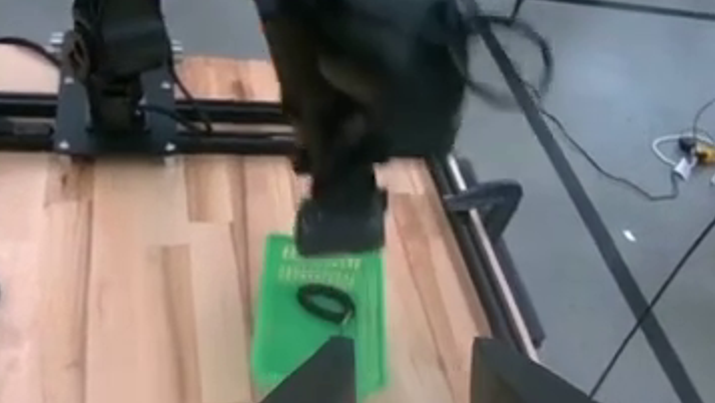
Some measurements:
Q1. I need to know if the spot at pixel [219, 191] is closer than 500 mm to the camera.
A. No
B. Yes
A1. A

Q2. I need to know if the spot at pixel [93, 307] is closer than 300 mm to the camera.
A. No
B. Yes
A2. A

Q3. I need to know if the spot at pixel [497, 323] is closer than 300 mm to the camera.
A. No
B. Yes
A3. A

